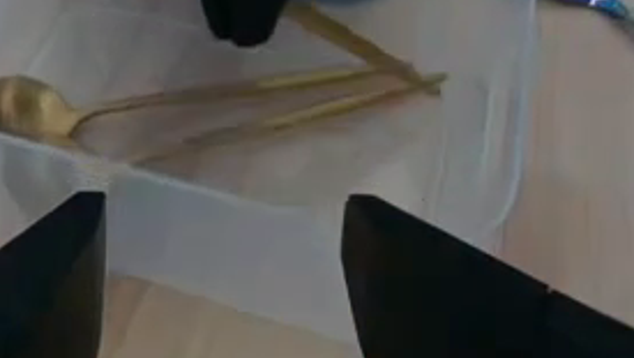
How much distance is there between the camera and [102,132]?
0.292m

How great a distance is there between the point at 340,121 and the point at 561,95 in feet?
0.291

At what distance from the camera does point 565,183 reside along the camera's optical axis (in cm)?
29.6

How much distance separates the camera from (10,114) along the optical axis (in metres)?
0.262

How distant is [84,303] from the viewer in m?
0.086

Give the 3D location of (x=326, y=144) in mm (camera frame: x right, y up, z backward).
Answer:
(2, 14, -298)

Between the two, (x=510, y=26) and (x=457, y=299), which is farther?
(x=510, y=26)

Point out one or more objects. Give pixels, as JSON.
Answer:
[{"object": "clear container", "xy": [187, 183]}]

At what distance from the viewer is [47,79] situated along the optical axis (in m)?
0.305

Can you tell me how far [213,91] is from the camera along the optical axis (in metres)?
0.304

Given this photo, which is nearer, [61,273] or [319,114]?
[61,273]

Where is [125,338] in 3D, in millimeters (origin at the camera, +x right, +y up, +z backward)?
(-64, -53, -248)

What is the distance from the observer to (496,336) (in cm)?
7.3

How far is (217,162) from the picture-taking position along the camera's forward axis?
289 millimetres

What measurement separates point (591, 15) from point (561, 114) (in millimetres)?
61

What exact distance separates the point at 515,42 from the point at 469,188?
0.260 feet

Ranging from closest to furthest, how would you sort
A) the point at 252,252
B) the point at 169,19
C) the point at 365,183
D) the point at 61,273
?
the point at 61,273 → the point at 252,252 → the point at 365,183 → the point at 169,19
